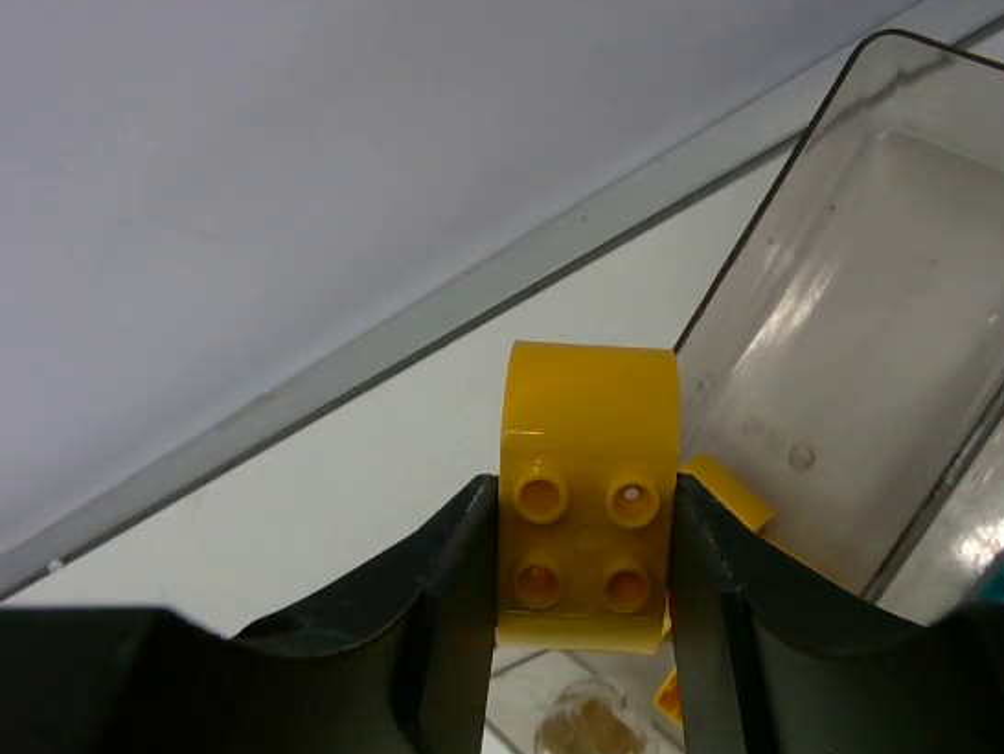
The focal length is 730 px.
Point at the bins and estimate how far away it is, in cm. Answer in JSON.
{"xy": [922, 245], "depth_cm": 23.9}
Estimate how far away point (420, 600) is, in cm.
8.3
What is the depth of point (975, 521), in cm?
22.3
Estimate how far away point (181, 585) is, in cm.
35.9
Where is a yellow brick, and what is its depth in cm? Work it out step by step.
Position in the image: (589, 484)
Endpoints: (579, 650), (594, 345)
Size in the image = √((594 − 579)² + (650 − 345)²) = 305 px
True size ≈ 5.7 cm
Depth = focal length × true size ÷ size in the image = 730 × 5.7 ÷ 305 = 13.6 cm
